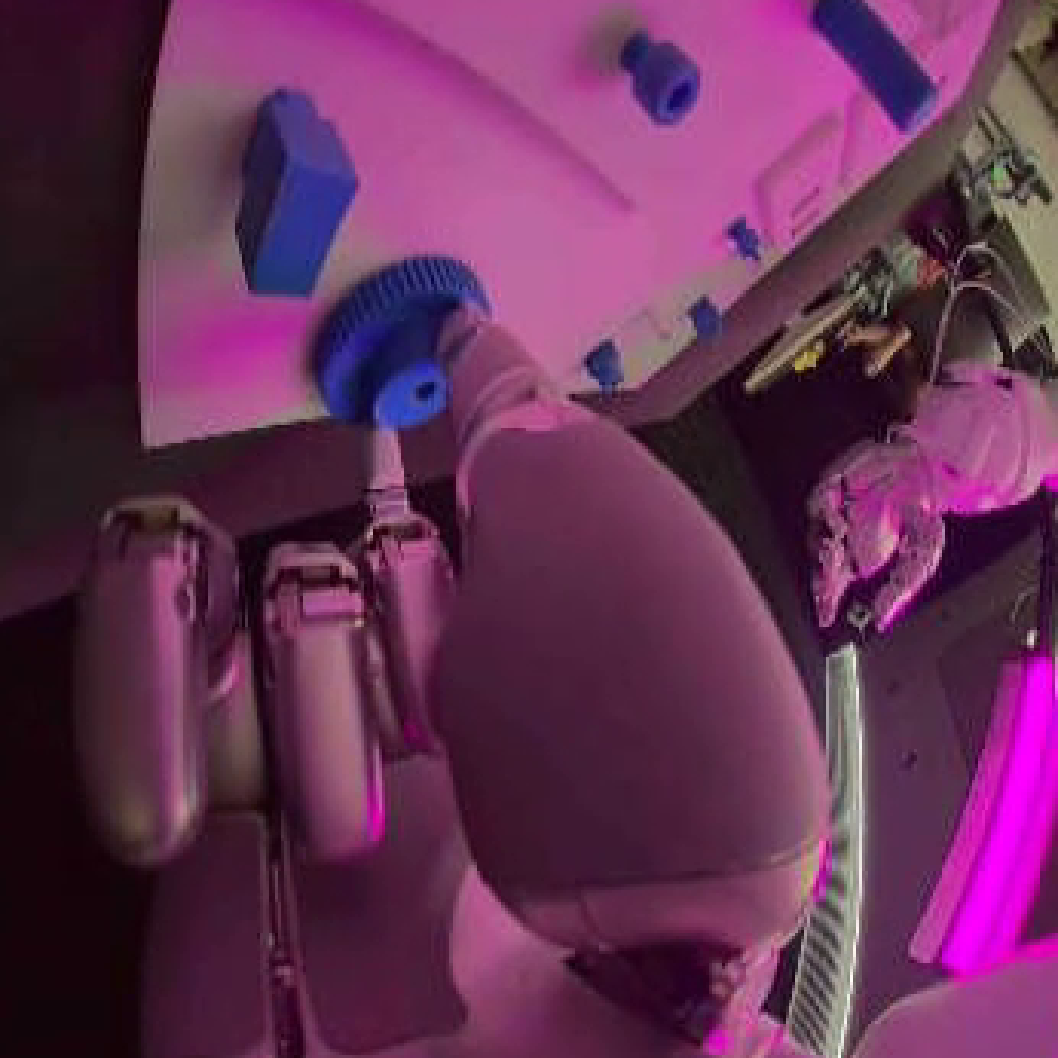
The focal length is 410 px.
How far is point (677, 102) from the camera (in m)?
0.066
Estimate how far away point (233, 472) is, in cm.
15.8
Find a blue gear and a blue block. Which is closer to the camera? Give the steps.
Blue gear: at (377, 365), depth ~ 11.7 cm
Blue block: at (301, 181), depth ~ 4.8 cm
Compare the depths: 4.8 < 11.7
Closer to the camera: blue block
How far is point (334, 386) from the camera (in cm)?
11.9
